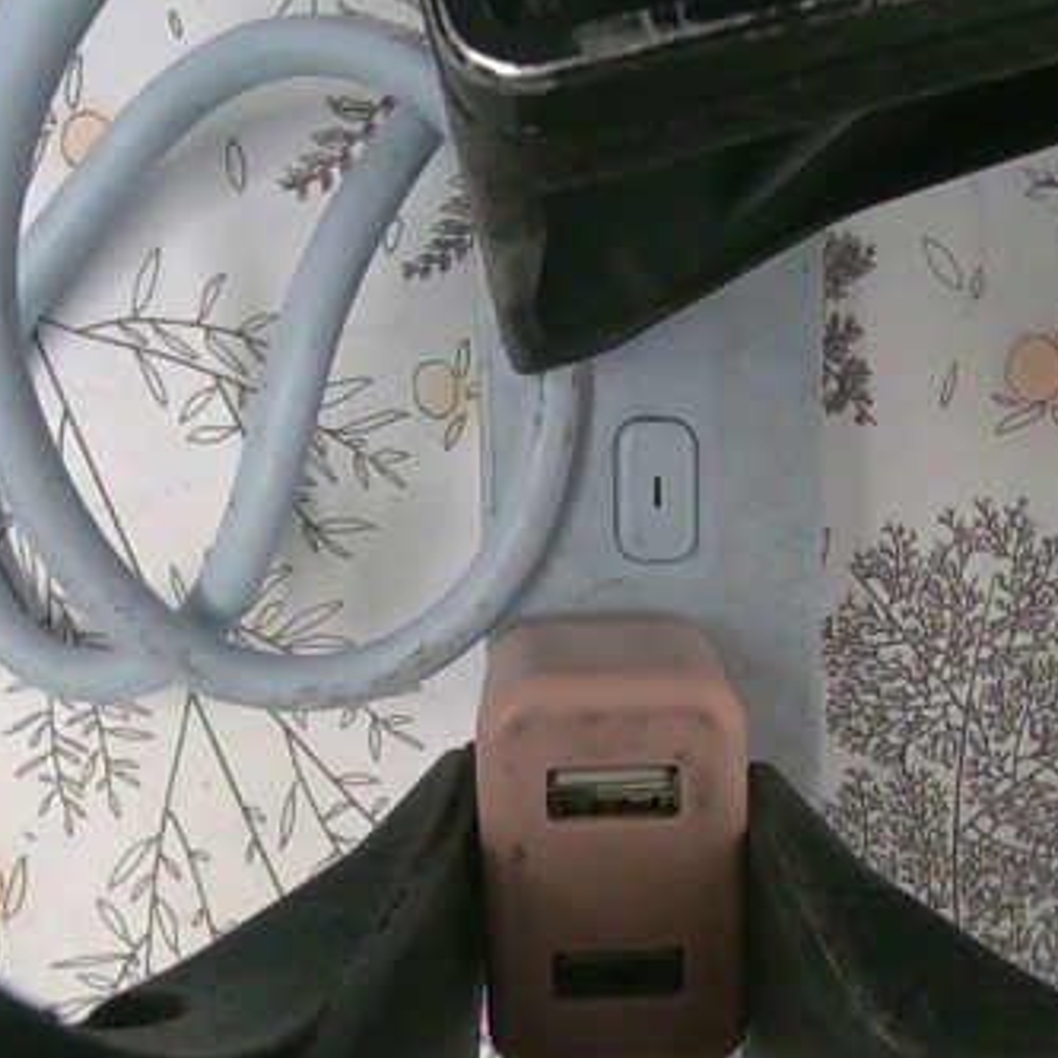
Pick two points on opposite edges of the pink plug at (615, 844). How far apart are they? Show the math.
Real size ≈ 2.6 cm
Edges: (482, 851), (746, 839)
Size in pixels = √((746 - 482)² + (851 - 839)²) = 264 px
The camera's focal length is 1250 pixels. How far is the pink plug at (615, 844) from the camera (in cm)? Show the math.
Distance from the camera = focal length × real size / size in pixels = 1250 × 2.6 / 264 = 12.3 cm
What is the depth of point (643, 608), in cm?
16.1
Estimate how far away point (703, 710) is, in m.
0.12
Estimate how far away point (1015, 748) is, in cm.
20.2
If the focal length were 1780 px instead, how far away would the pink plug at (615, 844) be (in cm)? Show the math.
Distance from the camera = focal length × real size / size in pixels = 1780 × 2.6 / 264 = 17.5 cm
